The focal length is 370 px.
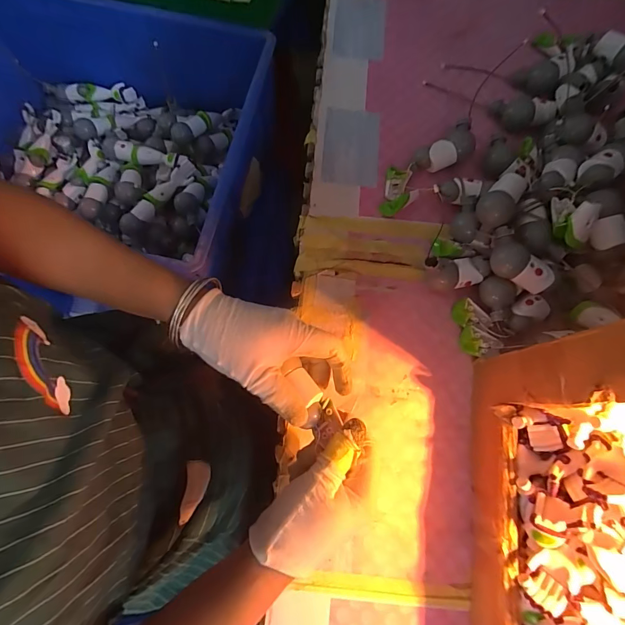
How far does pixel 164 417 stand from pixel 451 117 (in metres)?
0.49

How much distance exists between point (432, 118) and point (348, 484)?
444 millimetres

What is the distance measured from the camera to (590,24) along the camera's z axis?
0.53 metres

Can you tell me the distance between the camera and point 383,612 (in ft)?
1.10

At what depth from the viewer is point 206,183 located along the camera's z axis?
0.59 m

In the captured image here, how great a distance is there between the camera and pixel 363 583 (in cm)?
33.9

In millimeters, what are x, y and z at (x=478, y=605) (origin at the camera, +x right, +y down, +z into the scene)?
(144, 254, 317)

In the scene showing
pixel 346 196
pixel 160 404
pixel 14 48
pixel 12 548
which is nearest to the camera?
pixel 12 548

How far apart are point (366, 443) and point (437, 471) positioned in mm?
130

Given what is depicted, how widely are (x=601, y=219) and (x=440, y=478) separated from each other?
0.30 metres

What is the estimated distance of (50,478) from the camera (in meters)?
0.21

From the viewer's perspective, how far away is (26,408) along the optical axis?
0.21 meters

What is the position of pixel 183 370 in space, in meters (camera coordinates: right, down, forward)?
(-0.147, 0.067, 0.419)

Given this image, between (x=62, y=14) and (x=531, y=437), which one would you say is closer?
(x=531, y=437)

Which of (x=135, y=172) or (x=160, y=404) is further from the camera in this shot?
(x=135, y=172)

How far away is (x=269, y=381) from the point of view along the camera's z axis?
0.27 m

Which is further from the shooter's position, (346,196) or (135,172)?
(135,172)

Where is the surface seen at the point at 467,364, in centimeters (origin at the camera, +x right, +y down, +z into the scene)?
(16.6, 5.5, 39.2)

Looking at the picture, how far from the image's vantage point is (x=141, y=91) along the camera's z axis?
70.2 cm

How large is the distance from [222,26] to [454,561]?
2.475ft

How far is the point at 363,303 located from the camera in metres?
0.41

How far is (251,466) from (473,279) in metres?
0.32

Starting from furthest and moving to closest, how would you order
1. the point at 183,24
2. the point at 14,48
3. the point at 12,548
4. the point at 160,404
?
the point at 14,48, the point at 183,24, the point at 160,404, the point at 12,548
